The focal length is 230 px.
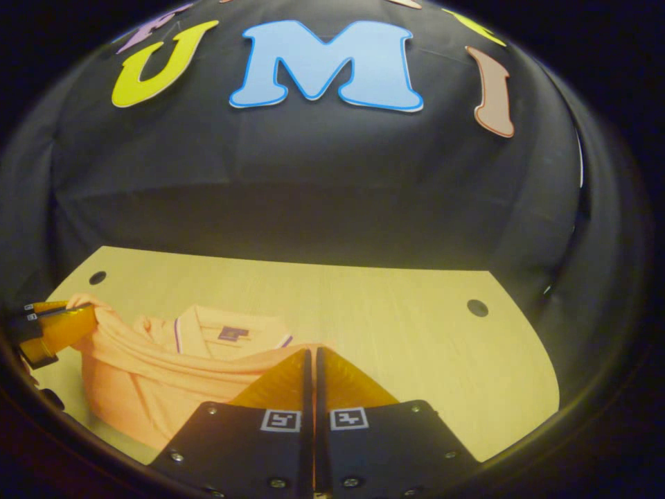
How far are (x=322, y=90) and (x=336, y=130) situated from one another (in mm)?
94

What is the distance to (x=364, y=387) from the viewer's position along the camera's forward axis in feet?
0.293

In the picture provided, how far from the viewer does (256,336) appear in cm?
26.5

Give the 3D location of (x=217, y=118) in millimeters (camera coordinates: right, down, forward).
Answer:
(-206, -281, 301)

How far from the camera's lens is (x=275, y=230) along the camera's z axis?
1.379 feet

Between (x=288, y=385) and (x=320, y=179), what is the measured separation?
0.359 metres

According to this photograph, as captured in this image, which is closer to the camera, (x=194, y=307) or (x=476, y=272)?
(x=194, y=307)

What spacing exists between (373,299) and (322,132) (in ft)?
1.118

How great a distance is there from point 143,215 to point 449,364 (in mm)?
708

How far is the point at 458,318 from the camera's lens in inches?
13.33

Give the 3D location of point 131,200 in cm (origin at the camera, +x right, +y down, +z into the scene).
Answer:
(-49.0, -14.5, 35.9)

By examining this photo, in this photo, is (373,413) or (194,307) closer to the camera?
(373,413)

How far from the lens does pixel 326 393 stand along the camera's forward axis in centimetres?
8.5

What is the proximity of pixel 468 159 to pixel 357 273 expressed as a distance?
0.359 m

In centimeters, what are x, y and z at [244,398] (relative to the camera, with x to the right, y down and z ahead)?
(-3.9, 7.8, 7.3)

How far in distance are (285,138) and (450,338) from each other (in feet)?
1.548

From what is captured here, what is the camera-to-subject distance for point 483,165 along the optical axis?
0.353 m

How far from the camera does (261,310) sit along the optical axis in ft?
1.058

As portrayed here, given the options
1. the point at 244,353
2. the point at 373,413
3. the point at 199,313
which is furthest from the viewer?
the point at 199,313

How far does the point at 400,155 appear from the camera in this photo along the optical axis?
35.2 centimetres

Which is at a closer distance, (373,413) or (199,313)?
(373,413)

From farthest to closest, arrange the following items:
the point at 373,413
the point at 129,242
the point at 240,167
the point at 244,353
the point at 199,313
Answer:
1. the point at 129,242
2. the point at 240,167
3. the point at 199,313
4. the point at 244,353
5. the point at 373,413

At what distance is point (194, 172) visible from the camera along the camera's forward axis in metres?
0.350
